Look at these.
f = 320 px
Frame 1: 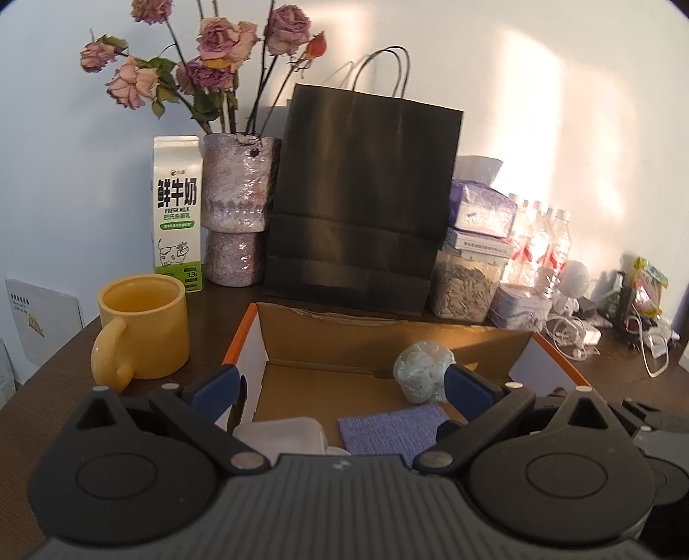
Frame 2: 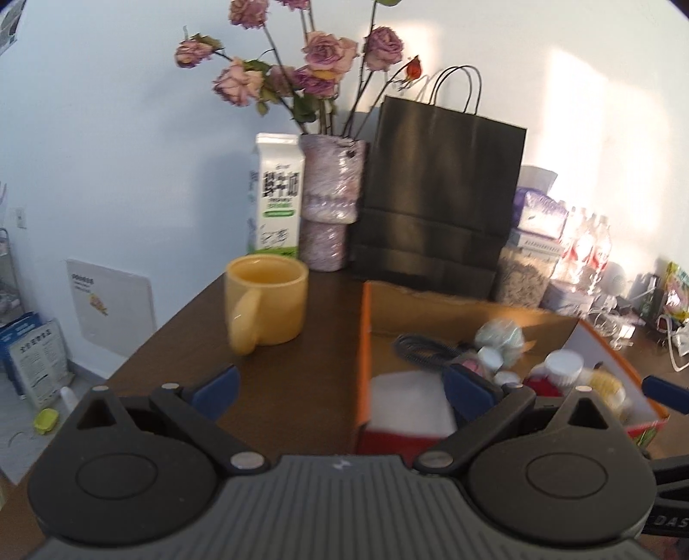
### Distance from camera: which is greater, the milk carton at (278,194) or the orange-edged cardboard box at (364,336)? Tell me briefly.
It would be the milk carton.

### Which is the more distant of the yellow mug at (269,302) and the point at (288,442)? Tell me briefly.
The farther one is the yellow mug at (269,302).

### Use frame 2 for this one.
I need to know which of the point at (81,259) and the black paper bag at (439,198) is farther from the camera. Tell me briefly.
the point at (81,259)

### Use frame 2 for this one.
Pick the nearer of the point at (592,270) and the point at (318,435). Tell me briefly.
The closer one is the point at (318,435).

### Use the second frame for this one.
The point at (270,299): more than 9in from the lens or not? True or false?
true

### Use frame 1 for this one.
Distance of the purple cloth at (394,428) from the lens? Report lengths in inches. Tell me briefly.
It's roughly 10.0in from the lens.

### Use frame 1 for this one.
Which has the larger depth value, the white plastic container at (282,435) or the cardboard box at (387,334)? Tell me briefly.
That's the cardboard box.

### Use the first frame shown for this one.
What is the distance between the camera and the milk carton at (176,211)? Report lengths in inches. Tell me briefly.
I'd say 15.7in.

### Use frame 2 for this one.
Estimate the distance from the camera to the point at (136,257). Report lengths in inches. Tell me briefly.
30.3in or so.

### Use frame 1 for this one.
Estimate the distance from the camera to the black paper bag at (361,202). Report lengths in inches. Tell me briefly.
18.0in, roughly.

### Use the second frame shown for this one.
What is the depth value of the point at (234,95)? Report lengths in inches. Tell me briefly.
14.7in, roughly.

